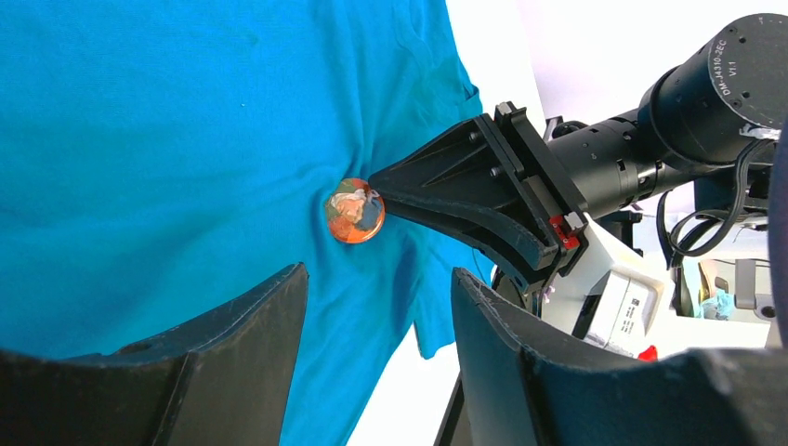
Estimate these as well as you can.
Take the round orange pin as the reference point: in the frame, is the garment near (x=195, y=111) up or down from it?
Up
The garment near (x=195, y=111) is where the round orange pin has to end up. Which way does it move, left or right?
Left
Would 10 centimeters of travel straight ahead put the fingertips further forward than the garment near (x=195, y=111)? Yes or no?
Yes
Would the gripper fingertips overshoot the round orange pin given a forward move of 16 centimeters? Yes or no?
Yes
